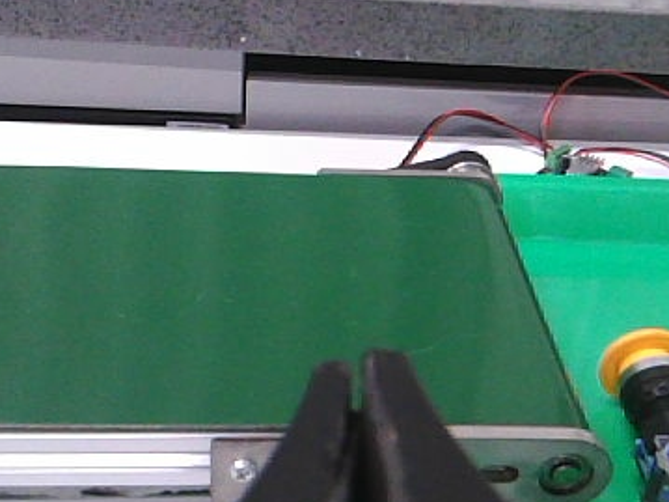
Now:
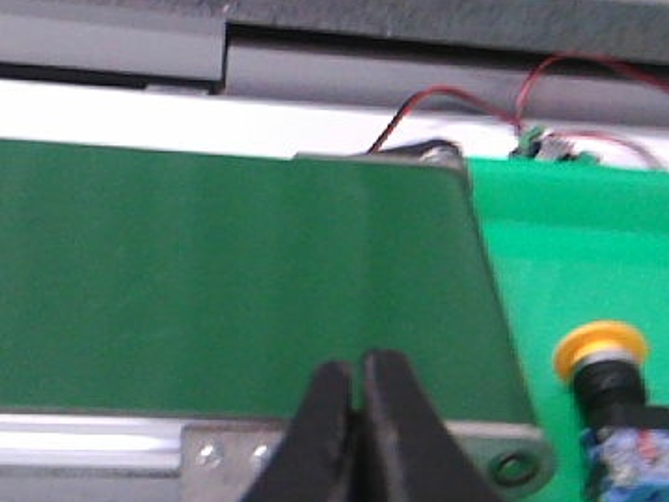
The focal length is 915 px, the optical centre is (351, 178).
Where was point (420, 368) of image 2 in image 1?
[462, 374]
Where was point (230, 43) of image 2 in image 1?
[248, 76]
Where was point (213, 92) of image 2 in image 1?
[234, 126]
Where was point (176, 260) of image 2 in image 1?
[202, 275]
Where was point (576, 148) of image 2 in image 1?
[607, 163]
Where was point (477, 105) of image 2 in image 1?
[503, 126]
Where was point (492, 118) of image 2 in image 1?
[519, 140]
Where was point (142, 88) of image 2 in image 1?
[163, 125]
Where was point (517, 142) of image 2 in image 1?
[546, 161]
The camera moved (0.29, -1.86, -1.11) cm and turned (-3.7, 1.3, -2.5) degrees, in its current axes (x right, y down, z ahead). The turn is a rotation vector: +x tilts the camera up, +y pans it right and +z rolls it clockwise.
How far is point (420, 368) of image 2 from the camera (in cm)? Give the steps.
Same point in image 1: (462, 374)
Lens distortion: small
With the camera's turn undone = (462, 374) rotated by (3.7, -1.3, 2.5) degrees = (433, 317)
Parallax in y = 317 − 368 = -51 px
Pixels from centre = 317 − 178 = 139 px
Depth = (focal length × move down − pixels from centre × move ahead) / parallax = (915 × (-1.86) − 139 × (-1.11)) / (-51) = (-1701.9 − (-154.29)) / (-51) = -1547.61 / (-51) = 30.3 cm
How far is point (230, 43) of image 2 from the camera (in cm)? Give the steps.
Same point in image 1: (248, 76)
Lens distortion: small
With the camera's turn undone = (248, 76) rotated by (3.7, -1.3, 2.5) degrees = (232, 10)
Parallax in y = 10 − 43 = -33 px
Pixels from centre = 10 − 178 = -168 px
Depth = (focal length × move down − pixels from centre × move ahead) / parallax = (915 × (-1.86) − (-168) × (-1.11)) / (-33) = (-1701.9 − 186.48) / (-33) = -1888.38 / (-33) = 57.2 cm
